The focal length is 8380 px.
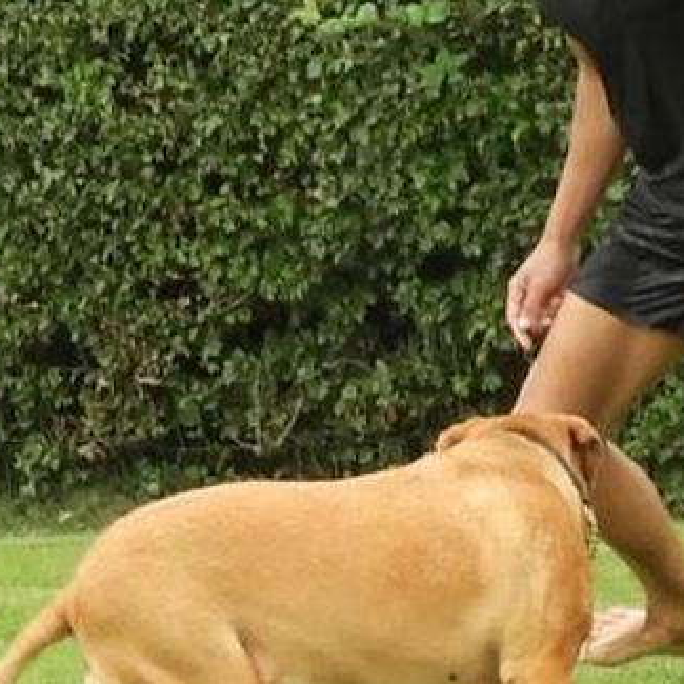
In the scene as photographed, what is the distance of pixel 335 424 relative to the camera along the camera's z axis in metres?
30.0

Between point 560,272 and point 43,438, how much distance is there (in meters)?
10.7

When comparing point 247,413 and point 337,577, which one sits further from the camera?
point 247,413

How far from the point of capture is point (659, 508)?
20.0m

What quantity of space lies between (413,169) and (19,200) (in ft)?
6.11

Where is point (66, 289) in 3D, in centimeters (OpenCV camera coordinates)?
(-99, -19, 3004)

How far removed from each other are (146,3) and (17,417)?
2.27 m

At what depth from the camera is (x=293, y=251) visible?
2936 cm

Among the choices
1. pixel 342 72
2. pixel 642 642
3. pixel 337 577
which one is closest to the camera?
pixel 337 577

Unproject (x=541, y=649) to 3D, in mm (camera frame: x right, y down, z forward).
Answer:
(411, 631, 17191)

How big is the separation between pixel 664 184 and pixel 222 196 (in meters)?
10.5

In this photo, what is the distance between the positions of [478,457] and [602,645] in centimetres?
305

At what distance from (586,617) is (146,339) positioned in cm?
1286

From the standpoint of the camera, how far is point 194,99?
95.9 feet

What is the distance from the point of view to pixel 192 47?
95.8 feet

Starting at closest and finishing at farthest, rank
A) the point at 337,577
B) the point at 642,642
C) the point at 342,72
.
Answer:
the point at 337,577
the point at 642,642
the point at 342,72

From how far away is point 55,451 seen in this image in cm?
3073

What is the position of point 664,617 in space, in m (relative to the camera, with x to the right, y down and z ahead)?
(0.78, 0.66, 20.17)

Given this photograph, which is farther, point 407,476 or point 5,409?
point 5,409

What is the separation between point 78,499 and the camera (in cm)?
3101

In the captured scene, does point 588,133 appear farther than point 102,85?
No

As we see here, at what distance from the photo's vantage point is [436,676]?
56.7 feet

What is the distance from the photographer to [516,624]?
17.2 meters
